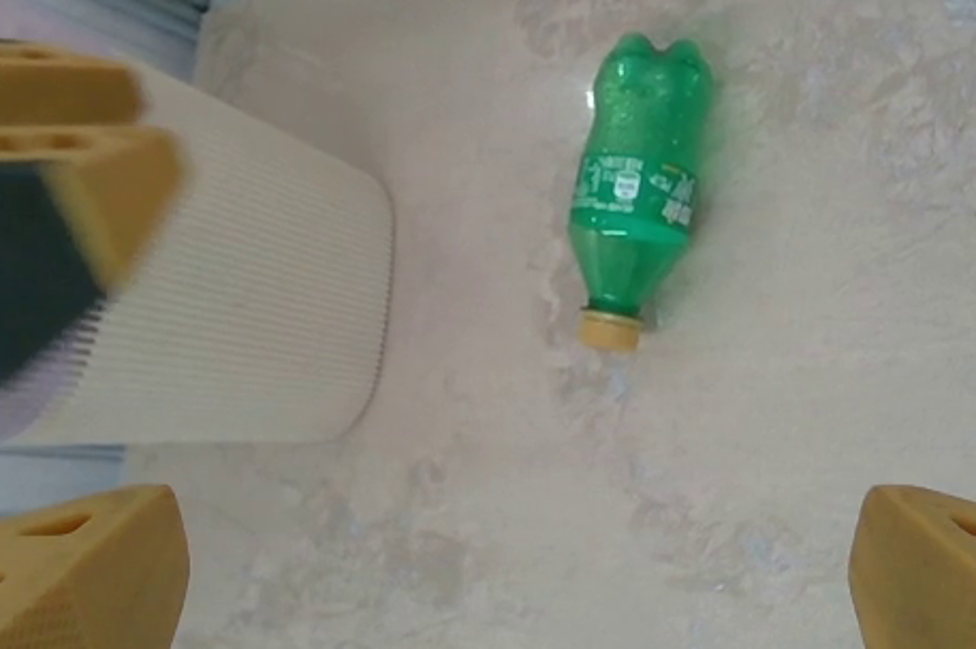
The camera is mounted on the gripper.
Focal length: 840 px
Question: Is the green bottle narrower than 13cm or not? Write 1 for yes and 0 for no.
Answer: 1

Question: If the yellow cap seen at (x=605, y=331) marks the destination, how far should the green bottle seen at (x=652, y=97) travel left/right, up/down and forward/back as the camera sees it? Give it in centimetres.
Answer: left: 2.4cm / down: 11.6cm / back: 0.9cm

